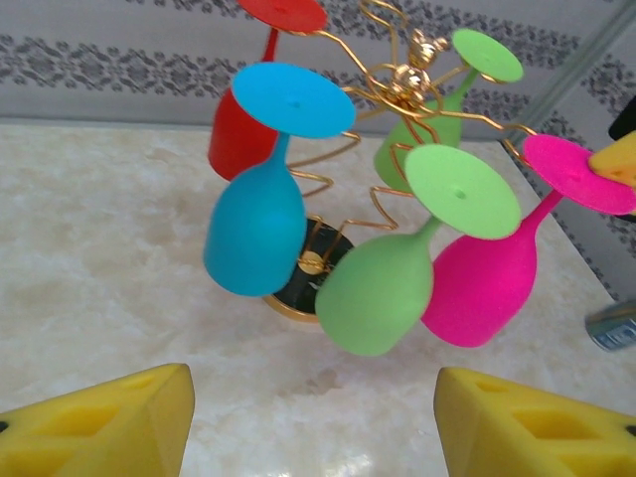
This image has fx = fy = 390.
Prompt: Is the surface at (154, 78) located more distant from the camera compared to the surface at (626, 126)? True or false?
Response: True

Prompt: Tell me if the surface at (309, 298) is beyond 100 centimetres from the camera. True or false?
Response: False

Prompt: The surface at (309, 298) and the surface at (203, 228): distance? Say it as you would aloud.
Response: Seventeen centimetres

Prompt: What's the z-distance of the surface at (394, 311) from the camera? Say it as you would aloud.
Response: Twenty-eight centimetres

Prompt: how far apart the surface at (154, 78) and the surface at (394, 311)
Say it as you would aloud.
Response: Fifty-one centimetres

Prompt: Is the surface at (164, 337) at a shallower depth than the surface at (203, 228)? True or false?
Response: True

